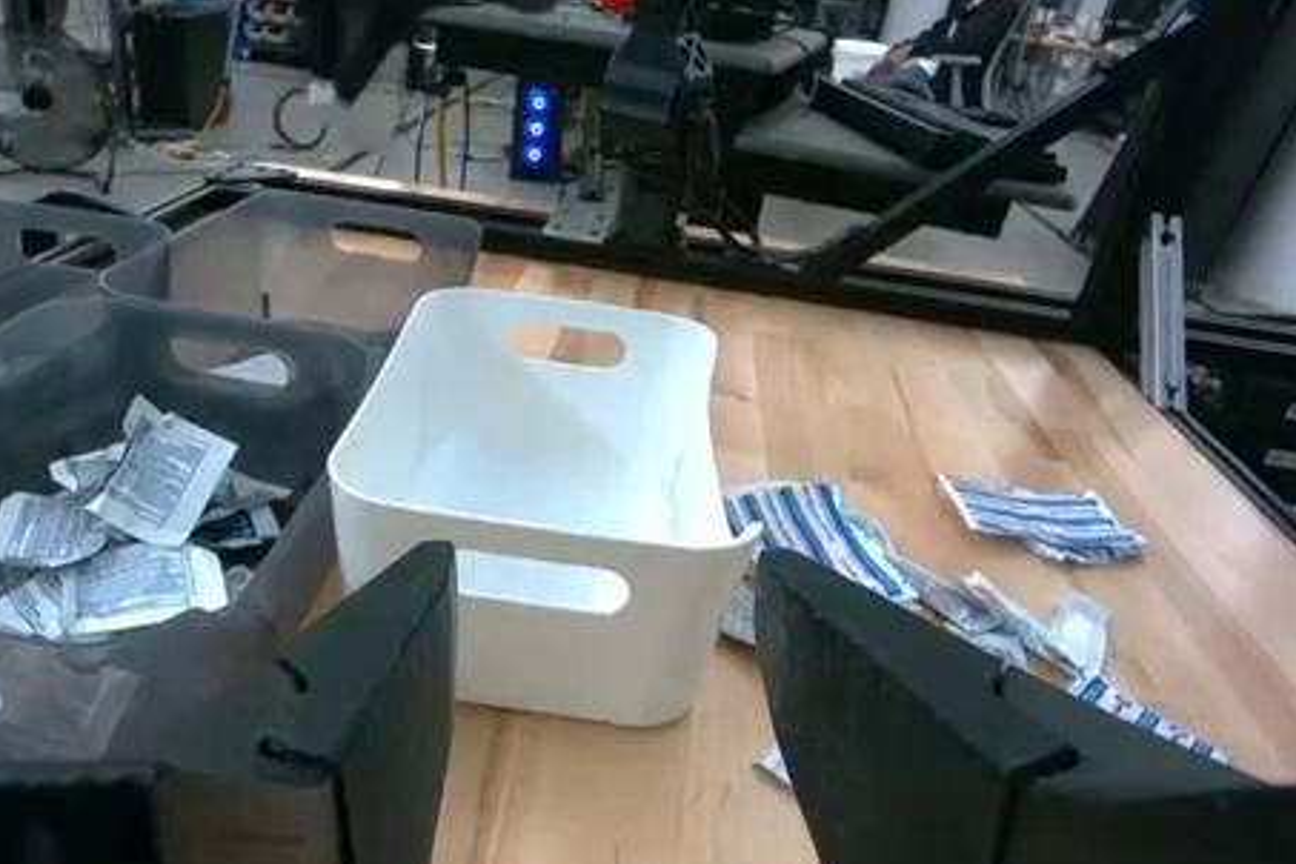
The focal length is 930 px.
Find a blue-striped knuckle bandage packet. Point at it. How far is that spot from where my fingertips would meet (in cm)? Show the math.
Where the fingertips would meet: at (617, 584), depth ≈ 11.0 cm
Blue-striped knuckle bandage packet: at (1068, 524), depth ≈ 46.6 cm
Forward = object depth − fingertip depth = 46.6 − 11.0 = 35.6 cm
Right of the fingertips ≈ 26.2 cm
Down from the fingertips ≈ 3.3 cm
Distance = √(forward² + right² + down²) = √(35.6² + 26.2² + 3.3²) = 44.3 cm
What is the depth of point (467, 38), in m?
1.132
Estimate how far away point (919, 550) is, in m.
0.444
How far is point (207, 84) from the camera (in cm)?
364.7
